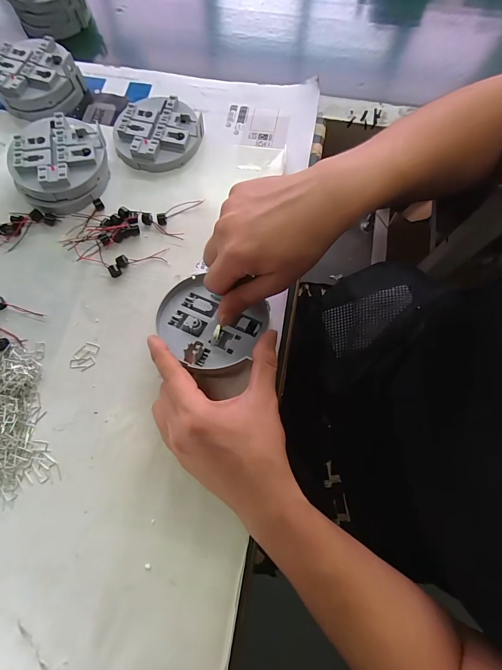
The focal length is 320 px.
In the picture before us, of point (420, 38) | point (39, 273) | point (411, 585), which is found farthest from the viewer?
point (420, 38)

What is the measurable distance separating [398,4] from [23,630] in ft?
3.458

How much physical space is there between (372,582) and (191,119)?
1.636ft

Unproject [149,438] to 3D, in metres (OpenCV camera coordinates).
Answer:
(-0.094, 0.094, 0.288)

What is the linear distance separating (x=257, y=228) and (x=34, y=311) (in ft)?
0.825

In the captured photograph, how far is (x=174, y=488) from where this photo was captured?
0.279 meters

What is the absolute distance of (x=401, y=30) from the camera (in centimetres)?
68.4

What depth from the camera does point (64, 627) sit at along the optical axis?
0.243m

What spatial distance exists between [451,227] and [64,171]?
677 mm

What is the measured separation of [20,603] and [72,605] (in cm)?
4.3

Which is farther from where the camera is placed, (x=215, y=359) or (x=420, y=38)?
(x=420, y=38)

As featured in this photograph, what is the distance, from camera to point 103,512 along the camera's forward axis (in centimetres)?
26.9

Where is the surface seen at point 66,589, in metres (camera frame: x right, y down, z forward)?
(-0.151, 0.207, 0.252)

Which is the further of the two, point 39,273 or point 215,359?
point 39,273

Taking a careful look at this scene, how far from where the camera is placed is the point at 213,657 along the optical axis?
0.796ft

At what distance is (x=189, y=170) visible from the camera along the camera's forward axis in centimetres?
37.3

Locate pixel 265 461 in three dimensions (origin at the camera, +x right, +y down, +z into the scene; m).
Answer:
(0.009, 0.090, 0.231)

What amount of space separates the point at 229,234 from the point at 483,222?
50.3cm

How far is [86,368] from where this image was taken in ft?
0.996

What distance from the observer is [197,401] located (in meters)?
0.231

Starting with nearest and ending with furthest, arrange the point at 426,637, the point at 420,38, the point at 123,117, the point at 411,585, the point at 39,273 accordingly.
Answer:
the point at 426,637 → the point at 411,585 → the point at 39,273 → the point at 123,117 → the point at 420,38

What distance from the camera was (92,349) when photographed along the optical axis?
0.309m

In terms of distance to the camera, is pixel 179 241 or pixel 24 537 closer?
pixel 24 537
